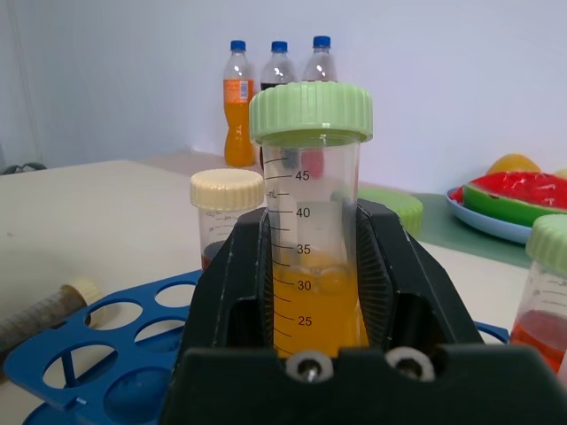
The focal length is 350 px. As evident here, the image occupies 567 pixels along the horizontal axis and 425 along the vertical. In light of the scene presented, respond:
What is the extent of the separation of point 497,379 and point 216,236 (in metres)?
0.134

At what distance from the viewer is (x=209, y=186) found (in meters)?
0.157

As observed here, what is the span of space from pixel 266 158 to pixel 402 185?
57.0 centimetres

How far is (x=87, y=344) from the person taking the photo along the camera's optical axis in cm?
14.0

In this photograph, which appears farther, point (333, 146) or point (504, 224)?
point (504, 224)

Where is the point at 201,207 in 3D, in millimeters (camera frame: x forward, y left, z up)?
(162, 36, 2)

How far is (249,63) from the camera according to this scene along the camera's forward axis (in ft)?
2.342

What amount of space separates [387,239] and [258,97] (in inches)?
1.81

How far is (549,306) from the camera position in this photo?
0.436 feet

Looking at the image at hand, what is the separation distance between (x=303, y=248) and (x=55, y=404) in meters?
0.091

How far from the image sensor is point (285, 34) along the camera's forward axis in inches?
26.31

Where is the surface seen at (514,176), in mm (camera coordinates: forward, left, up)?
(450, -304, 44)

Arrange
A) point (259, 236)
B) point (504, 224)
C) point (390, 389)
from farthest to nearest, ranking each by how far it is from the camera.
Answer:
point (504, 224)
point (259, 236)
point (390, 389)

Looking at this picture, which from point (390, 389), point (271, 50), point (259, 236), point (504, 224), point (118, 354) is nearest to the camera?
point (390, 389)

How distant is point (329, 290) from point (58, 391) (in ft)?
0.303

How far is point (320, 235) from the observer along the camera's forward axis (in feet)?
0.294

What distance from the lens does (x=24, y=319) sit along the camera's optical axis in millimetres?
208

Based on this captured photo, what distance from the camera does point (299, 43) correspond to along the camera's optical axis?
658 mm

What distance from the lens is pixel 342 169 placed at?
88 millimetres

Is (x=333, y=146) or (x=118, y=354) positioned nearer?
(x=333, y=146)

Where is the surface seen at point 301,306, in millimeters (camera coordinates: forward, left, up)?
(94, -6, -26)

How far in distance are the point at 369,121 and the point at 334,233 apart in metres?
0.029

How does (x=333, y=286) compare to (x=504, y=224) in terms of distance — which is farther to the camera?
(x=504, y=224)
